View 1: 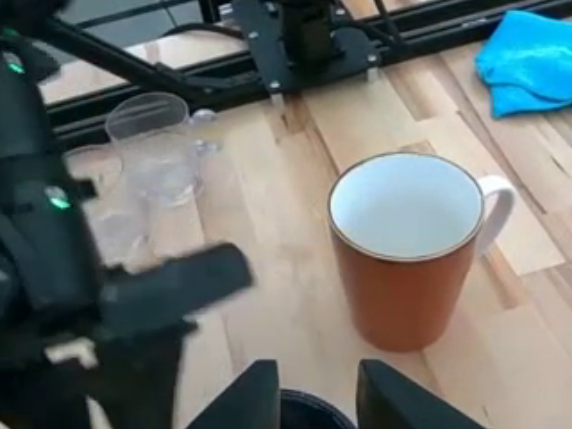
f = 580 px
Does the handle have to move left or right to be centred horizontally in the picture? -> left
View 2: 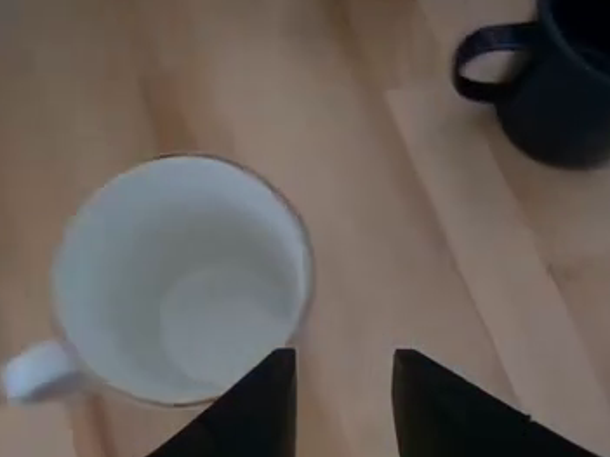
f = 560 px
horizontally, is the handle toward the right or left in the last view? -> left
